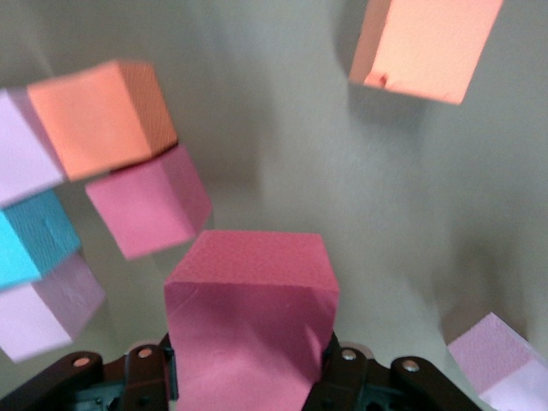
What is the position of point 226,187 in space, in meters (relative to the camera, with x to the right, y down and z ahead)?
(-0.043, -0.019, 0.284)

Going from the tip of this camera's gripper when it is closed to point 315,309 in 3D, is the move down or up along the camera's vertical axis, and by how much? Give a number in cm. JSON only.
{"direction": "up", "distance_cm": 2.8}

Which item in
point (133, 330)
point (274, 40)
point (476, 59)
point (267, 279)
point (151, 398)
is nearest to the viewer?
point (151, 398)

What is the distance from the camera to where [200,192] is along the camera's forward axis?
0.896ft

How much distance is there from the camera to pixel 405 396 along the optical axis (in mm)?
100

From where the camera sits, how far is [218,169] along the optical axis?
279 millimetres

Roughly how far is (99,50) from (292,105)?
0.495 ft

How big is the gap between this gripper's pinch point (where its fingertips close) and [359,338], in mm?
214

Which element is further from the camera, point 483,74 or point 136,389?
point 483,74

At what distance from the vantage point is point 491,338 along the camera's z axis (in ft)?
0.999

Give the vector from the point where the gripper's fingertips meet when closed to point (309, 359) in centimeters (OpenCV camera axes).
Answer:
(2.2, -0.9, -4.7)

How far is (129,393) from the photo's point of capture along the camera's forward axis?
3.46 inches

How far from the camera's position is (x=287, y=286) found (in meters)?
0.110

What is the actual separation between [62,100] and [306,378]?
21.2cm

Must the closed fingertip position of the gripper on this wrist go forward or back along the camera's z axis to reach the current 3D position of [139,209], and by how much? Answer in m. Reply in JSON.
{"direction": "forward", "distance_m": 0.065}

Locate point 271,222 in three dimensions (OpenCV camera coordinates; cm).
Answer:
(-0.5, 1.2, 29.6)

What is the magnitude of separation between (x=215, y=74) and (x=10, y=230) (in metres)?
0.191

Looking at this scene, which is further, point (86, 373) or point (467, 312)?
point (467, 312)

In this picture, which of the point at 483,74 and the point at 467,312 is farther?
the point at 467,312

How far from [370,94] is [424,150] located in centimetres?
6.5

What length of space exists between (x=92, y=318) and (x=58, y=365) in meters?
0.269

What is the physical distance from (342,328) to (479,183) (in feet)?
0.613

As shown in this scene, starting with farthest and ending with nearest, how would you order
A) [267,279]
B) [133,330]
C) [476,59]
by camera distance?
[133,330], [476,59], [267,279]

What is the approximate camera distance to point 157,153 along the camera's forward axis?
0.238m

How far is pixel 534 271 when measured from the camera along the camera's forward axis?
1.014 ft

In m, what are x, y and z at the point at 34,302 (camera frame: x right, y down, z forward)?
(-0.195, 0.075, 0.265)

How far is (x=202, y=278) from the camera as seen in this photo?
11.2cm
